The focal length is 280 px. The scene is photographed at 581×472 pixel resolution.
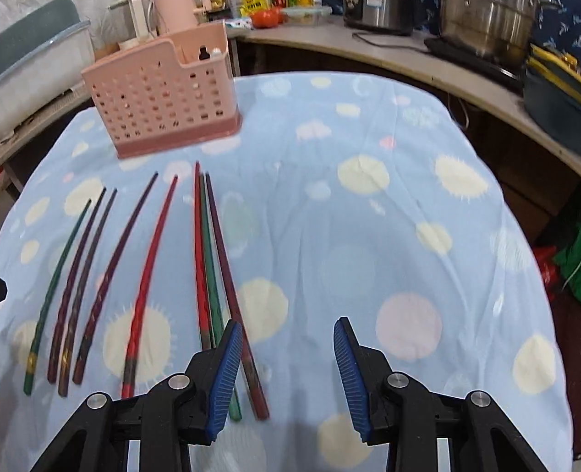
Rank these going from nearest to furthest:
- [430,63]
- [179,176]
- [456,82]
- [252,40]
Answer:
[179,176]
[456,82]
[430,63]
[252,40]

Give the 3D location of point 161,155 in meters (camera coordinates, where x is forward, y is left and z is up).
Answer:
(0.328, 0.163, 0.105)

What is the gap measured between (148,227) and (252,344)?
0.518ft

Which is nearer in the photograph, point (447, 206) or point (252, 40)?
point (447, 206)

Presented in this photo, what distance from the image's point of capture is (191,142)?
1.103 feet

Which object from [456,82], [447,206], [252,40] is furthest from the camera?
[252,40]

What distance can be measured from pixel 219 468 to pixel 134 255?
7.48 inches

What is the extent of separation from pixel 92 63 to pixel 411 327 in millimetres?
902

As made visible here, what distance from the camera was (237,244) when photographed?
229mm

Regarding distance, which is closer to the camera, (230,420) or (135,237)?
(230,420)

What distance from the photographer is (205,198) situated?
0.268 m

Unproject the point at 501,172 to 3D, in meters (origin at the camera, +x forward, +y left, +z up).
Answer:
(0.539, -0.509, 0.164)

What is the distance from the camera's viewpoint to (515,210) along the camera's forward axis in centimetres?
56.5

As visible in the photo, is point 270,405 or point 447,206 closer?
point 270,405

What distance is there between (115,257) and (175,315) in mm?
95

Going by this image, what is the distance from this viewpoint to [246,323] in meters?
0.186

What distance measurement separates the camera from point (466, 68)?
0.524m

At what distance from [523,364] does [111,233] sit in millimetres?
382

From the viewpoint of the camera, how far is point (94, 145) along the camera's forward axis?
1.263 feet

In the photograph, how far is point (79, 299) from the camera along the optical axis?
0.665ft

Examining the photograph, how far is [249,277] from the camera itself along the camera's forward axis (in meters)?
0.209

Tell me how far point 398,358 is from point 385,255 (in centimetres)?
8.0

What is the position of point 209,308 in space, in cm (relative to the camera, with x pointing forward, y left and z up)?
(19.4, 5.8, -5.1)
